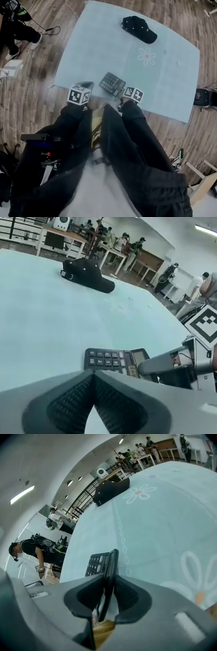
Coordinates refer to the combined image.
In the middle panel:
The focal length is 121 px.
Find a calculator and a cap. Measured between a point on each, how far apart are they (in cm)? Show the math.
Calculator: at (111, 359), depth: about 26.6 cm
Cap: at (88, 276), depth: about 54.4 cm
Gap across the image: about 28.1 cm
Depth gap = 54.4 - 26.6 = 27.8 cm
Distance = sqrt(gap across the image^2 + depth gap^2) = sqrt(28.1^2 + 27.8^2) = 39.5 cm
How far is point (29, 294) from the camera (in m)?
0.359
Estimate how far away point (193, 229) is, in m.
3.564
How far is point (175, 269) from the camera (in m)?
4.014
